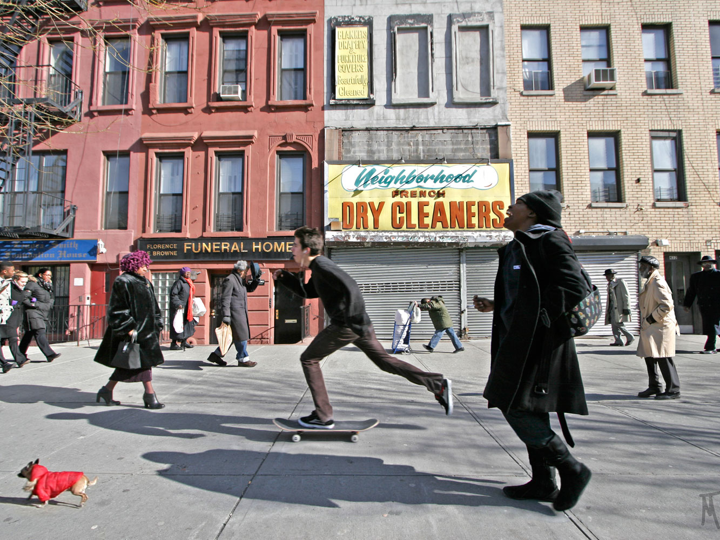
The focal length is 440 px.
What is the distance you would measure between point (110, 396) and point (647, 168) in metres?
14.1

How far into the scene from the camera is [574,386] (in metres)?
2.59

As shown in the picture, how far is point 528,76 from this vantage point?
518 inches

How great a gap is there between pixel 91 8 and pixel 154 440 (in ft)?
48.3

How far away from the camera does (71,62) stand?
532 inches

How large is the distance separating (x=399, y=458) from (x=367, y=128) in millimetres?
10837

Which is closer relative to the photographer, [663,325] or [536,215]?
[536,215]

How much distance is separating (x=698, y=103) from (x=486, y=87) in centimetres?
611

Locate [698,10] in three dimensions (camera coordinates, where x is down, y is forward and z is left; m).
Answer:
(-7.62, 12.99, -9.93)

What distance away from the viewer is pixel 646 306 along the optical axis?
559 cm

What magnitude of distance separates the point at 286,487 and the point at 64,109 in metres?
13.6

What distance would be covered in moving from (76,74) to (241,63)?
16.3ft

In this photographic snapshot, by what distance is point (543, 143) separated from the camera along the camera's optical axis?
12968 millimetres

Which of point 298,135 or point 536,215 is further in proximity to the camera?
point 298,135

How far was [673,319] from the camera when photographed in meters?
5.42

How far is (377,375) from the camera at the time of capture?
715cm

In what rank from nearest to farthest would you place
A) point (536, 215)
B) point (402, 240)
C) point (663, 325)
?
point (536, 215) → point (663, 325) → point (402, 240)

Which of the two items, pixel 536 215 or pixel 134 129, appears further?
pixel 134 129

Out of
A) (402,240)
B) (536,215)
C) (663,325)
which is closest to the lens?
(536,215)

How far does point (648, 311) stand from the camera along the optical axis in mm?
5536

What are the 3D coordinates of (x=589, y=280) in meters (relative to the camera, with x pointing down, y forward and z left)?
(0.06, 2.71, -1.40)

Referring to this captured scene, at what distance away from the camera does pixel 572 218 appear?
41.1 ft

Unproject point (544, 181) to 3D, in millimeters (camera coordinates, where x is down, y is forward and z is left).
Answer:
(-2598, 12914, -5386)
